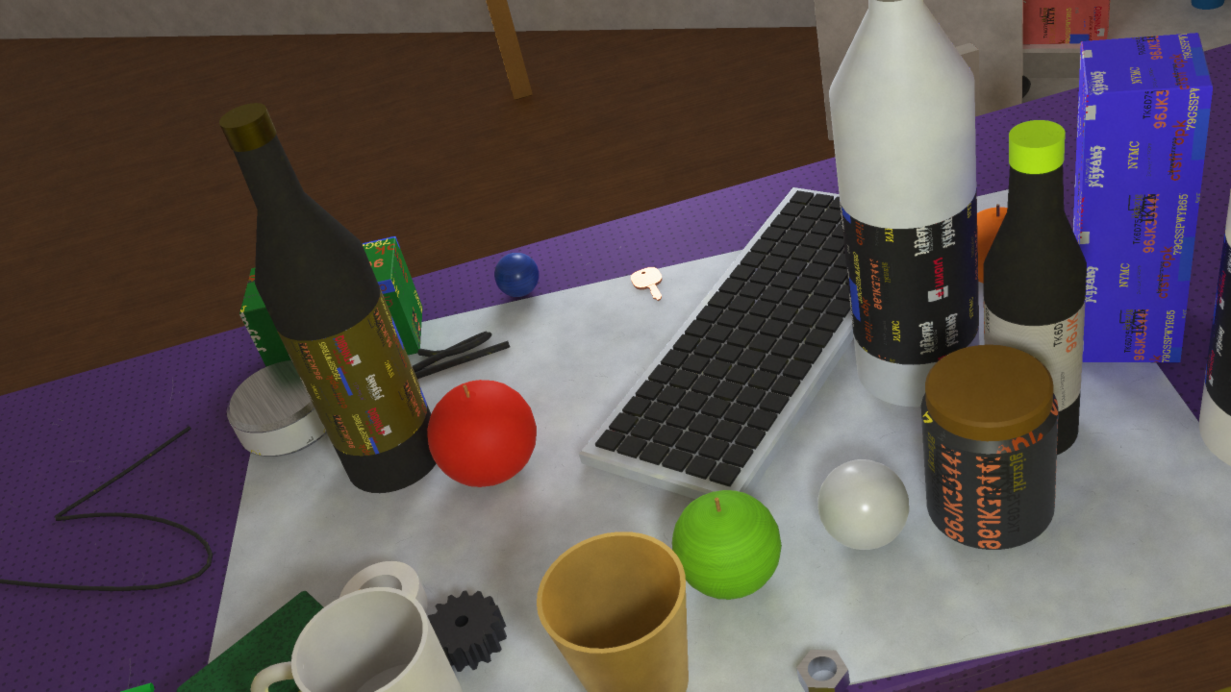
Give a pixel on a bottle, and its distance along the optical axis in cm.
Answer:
[331, 317], 80.4 cm

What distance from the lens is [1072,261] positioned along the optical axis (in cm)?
71.4

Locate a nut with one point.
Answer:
(821, 663)

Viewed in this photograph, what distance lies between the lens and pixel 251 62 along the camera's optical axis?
12.025 ft

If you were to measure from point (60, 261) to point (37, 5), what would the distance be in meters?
1.642

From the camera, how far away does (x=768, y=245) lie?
3.344ft

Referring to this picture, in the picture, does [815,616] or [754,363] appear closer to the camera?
[815,616]

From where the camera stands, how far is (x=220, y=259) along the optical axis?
279.6cm

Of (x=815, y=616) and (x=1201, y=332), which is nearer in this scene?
(x=815, y=616)

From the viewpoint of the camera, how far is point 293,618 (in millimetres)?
791

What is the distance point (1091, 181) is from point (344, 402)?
51.8 cm

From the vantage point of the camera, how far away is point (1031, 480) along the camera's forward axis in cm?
71.0

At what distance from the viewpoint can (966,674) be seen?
69.9 centimetres

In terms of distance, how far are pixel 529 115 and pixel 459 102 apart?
24.6 centimetres

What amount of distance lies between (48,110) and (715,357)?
133.89 inches

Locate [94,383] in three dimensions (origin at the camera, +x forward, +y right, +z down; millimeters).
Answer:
(1100, -474, 34)

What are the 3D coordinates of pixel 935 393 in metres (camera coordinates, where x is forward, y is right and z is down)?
(0.711, 0.188, 0.028)

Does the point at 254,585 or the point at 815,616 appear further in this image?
the point at 254,585

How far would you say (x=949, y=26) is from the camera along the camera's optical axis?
237.9cm
